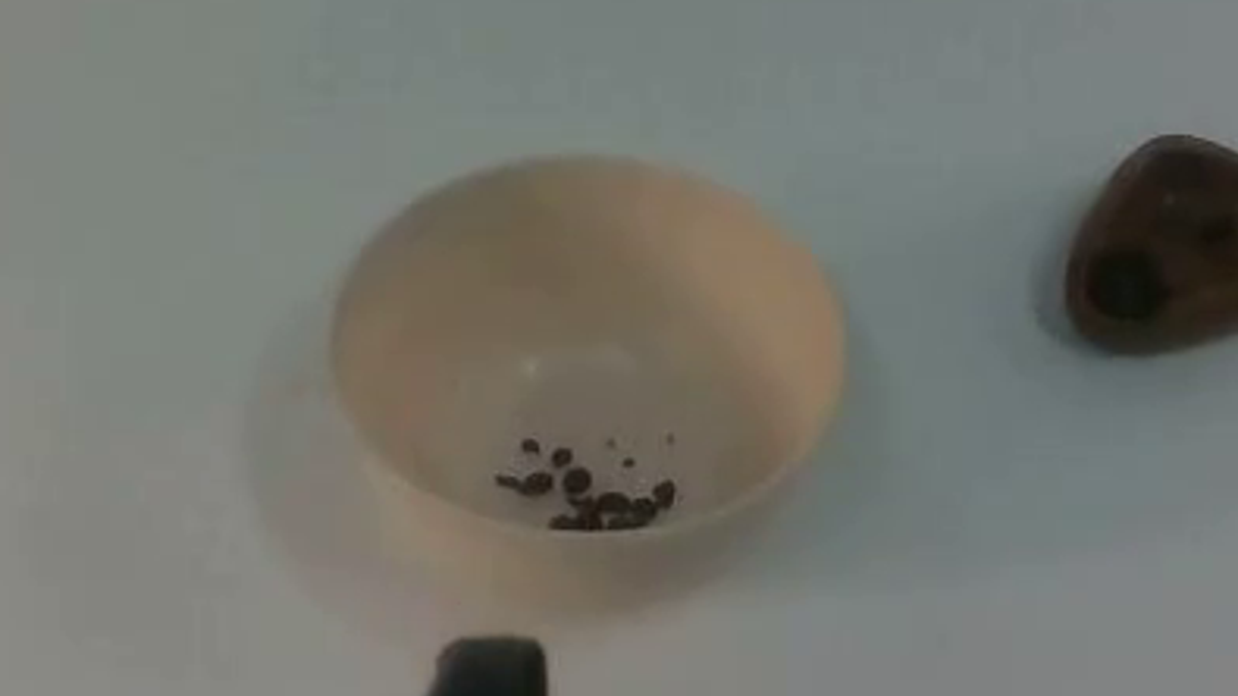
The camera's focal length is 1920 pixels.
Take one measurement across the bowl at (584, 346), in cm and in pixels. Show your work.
Actual size: about 14.3 cm
Edges: (333, 354), (844, 354)
Size in pixels = 844 - 333 = 511 px
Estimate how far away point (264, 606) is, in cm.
55.1
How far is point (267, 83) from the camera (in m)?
0.718
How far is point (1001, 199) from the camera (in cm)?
67.1
